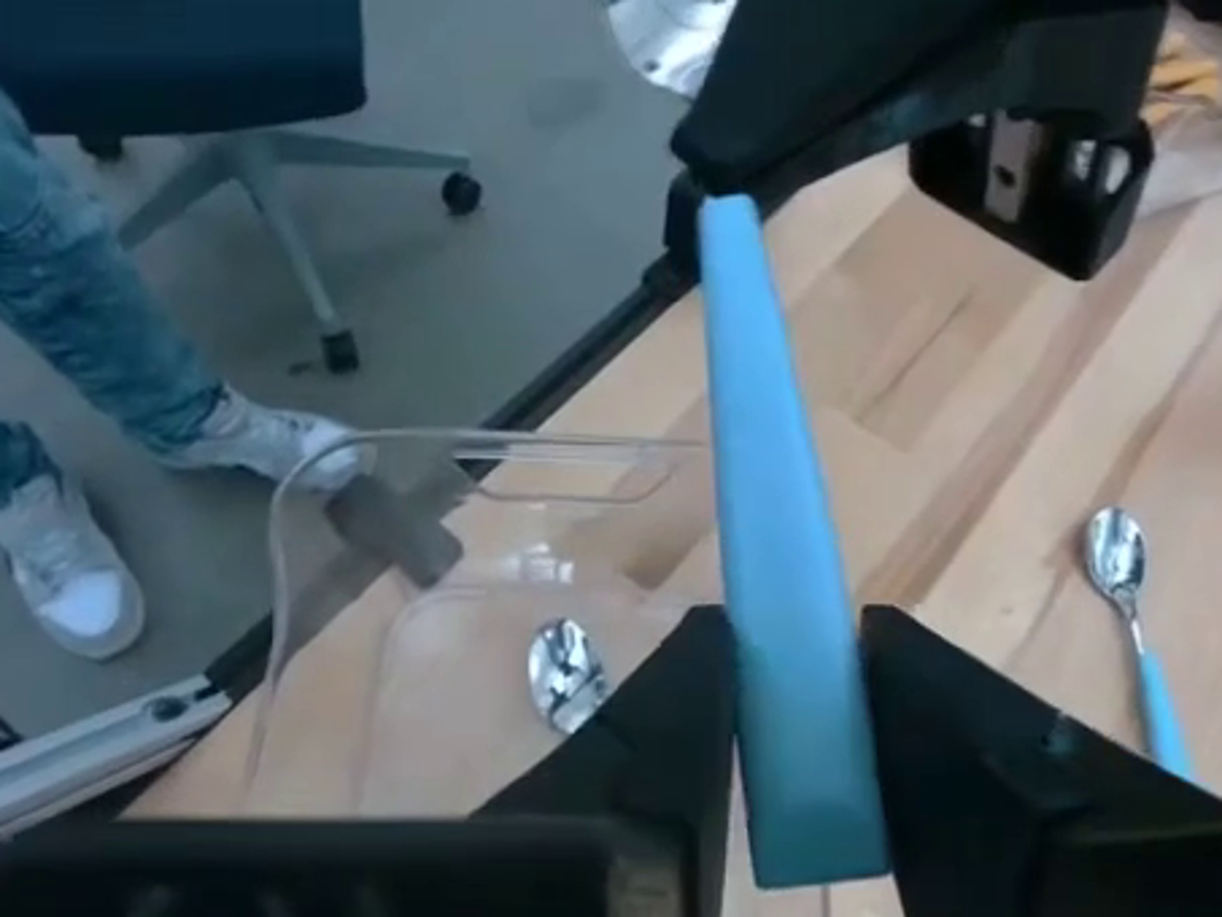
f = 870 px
whats closer to the camera the light-blue handle at (x=802, y=718) or the silver spoon at (x=570, y=678)
(a) the light-blue handle
(b) the silver spoon
(a)
